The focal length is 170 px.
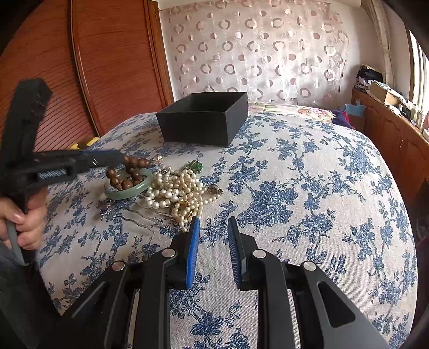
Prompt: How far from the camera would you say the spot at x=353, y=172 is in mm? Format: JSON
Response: {"answer_mm": 172}

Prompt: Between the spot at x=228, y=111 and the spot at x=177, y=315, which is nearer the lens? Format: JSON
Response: {"answer": "spot at x=177, y=315"}

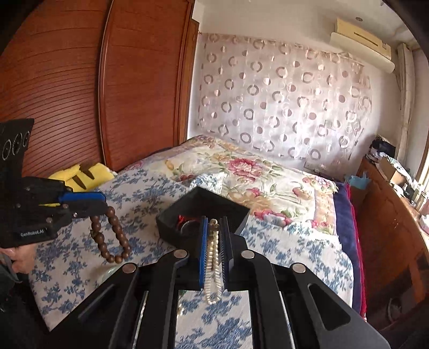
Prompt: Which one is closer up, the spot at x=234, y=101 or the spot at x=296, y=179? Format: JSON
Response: {"answer": "spot at x=296, y=179"}

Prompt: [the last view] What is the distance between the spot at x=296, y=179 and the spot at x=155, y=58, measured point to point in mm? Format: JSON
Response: {"answer_mm": 1365}

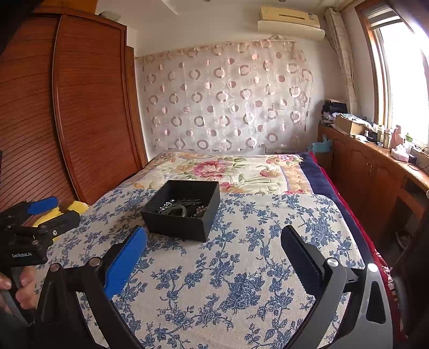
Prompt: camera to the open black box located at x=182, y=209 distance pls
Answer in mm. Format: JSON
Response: {"answer_mm": 351}

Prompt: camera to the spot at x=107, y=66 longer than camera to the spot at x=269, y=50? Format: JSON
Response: {"answer": false}

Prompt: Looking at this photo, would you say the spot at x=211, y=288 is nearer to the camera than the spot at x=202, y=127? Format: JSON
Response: {"answer": true}

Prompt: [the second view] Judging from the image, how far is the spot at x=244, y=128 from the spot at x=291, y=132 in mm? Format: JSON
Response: {"answer_mm": 626}

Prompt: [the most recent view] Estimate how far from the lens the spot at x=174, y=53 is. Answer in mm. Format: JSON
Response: {"answer_mm": 1683}

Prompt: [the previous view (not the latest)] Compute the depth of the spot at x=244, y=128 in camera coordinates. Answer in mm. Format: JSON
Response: {"answer_mm": 2071}

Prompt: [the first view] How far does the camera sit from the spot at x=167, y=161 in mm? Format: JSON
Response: {"answer_mm": 242}

